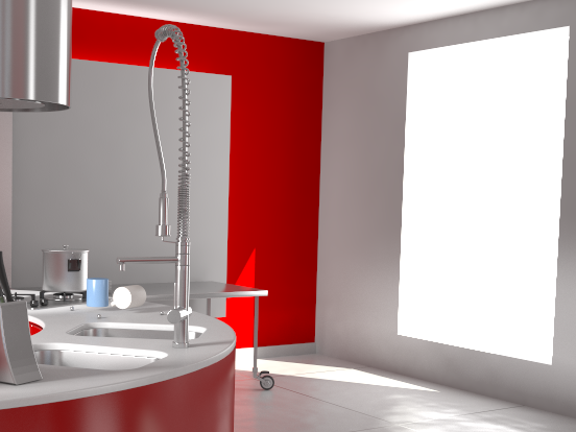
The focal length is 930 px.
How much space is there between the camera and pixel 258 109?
7425mm

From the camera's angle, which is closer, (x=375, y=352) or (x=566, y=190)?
(x=566, y=190)

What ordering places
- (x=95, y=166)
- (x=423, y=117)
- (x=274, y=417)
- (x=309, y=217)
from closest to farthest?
(x=274, y=417), (x=95, y=166), (x=423, y=117), (x=309, y=217)

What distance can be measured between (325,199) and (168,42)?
186 centimetres

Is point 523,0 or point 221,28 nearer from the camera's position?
point 523,0

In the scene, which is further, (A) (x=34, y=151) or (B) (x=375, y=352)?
(B) (x=375, y=352)

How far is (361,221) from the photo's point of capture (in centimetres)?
739

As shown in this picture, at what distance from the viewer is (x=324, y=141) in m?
7.79

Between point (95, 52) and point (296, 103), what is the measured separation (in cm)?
181

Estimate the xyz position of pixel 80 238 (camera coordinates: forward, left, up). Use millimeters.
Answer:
(6231, 1412, -152)

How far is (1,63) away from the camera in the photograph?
3.34 meters

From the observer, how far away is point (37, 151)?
603 centimetres

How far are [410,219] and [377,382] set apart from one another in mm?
1268

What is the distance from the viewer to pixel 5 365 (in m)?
2.01

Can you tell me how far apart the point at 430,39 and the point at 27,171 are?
118 inches

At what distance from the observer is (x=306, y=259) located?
25.5 feet

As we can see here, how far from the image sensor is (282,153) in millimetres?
7581

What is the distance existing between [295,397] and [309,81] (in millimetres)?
2826

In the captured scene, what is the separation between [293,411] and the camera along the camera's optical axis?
5646mm

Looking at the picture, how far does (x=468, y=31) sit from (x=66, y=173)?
291 cm

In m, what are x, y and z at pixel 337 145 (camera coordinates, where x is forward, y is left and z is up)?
(7.64, -0.40, 0.57)

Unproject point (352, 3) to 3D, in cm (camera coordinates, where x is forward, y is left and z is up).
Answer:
(626, -42, 140)

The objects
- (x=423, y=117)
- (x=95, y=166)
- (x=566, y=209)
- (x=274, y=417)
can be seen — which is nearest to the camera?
(x=274, y=417)
